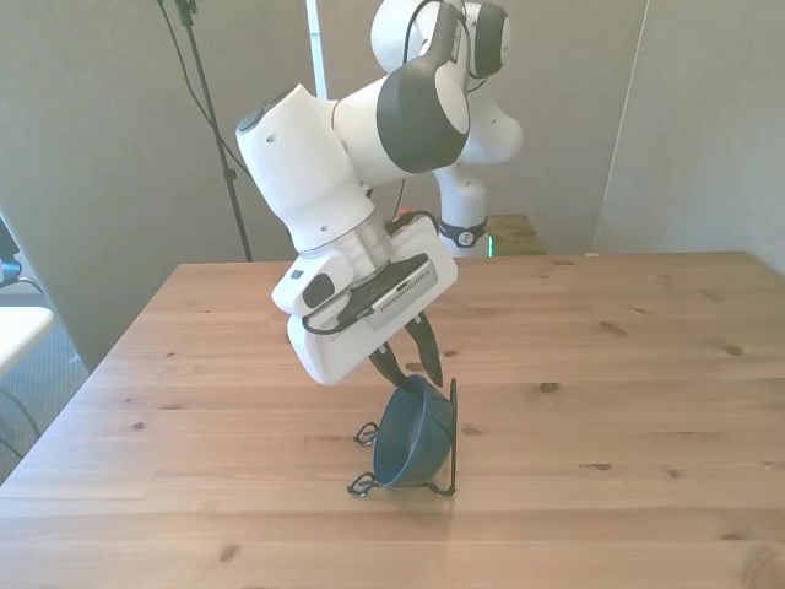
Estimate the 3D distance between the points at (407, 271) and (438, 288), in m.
0.044
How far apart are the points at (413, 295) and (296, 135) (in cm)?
20.1
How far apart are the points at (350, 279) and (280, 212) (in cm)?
8.7
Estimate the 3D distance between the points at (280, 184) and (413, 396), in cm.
26.9
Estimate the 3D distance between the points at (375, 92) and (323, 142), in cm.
7.1
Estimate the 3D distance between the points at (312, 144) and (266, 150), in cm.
3.8
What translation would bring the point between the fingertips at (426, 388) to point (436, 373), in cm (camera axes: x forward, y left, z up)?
-0.8, -1.1, 1.8
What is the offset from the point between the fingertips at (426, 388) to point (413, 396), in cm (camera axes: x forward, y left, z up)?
-2.2, 1.5, -0.5
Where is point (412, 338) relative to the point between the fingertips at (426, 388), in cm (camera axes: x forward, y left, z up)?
-1.9, 1.6, 6.0
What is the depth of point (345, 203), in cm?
43.5
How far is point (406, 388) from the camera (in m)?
0.529
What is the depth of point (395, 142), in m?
0.431
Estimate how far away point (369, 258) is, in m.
0.450
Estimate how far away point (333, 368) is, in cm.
47.1
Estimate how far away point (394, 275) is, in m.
0.500
